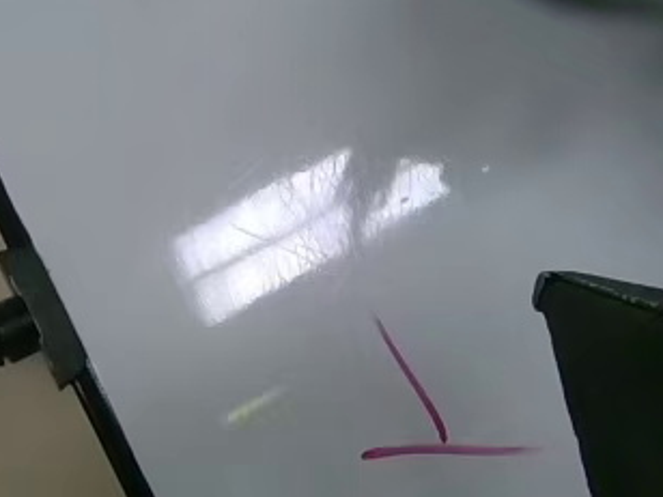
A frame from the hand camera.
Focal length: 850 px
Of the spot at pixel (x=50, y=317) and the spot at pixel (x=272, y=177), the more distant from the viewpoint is the spot at pixel (x=272, y=177).
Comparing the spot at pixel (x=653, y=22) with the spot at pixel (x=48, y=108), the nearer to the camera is the spot at pixel (x=48, y=108).
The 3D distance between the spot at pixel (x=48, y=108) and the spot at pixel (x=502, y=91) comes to 12.4 centimetres.
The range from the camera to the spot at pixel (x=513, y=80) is 24.6 centimetres.
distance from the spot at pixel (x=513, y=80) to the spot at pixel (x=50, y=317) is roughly 14.3 centimetres
